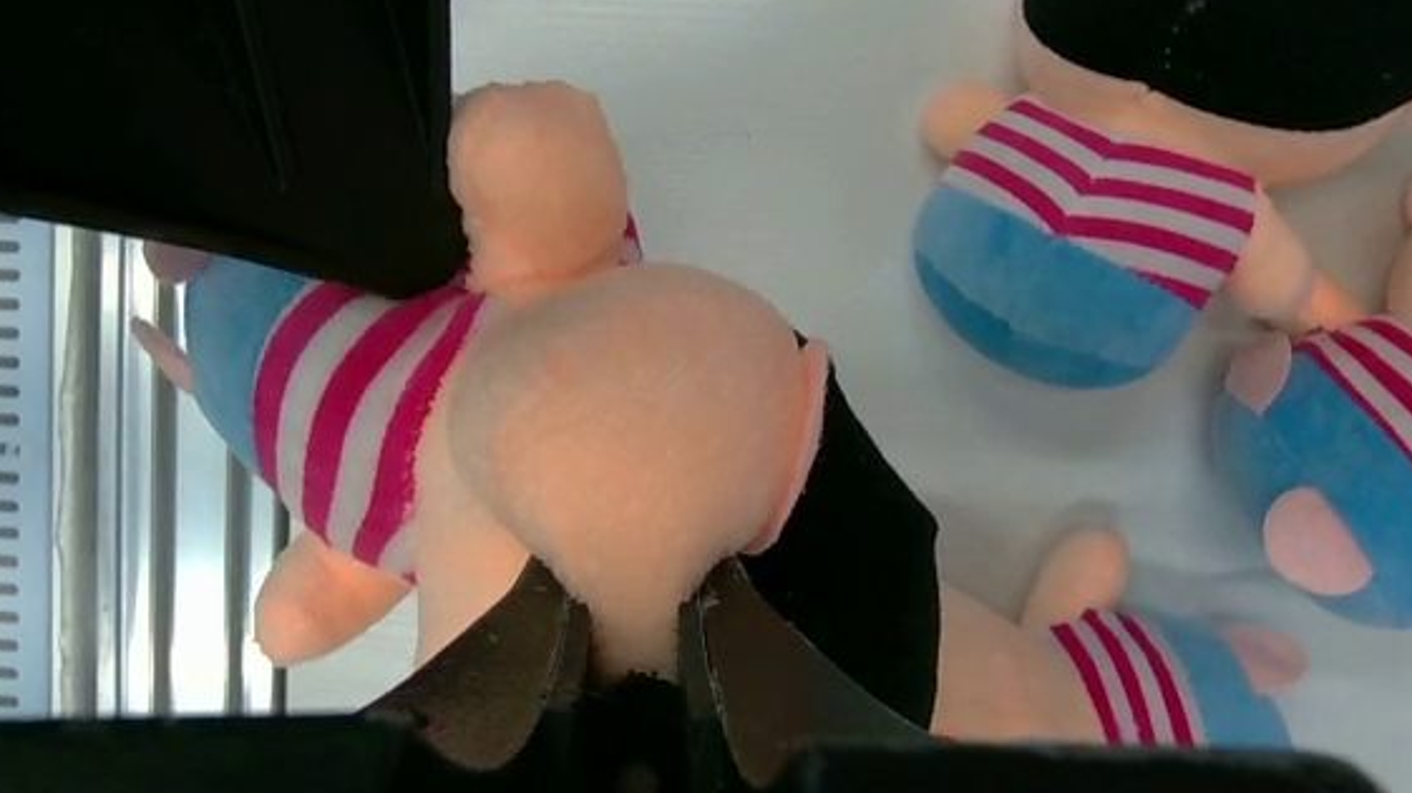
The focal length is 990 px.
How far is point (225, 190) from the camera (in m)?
0.118
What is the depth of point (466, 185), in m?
0.136
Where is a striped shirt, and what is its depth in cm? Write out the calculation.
Location: (1166, 215)
Endpoints: (986, 126), (1242, 251)
Span in the image = √((1242 − 986)² + (251 − 126)²) = 285 px
True span ≈ 8.2 cm
Distance = focal length × true span / span in the image = 990 × 8.2 / 285 = 28.5 cm
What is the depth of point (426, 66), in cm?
12.6
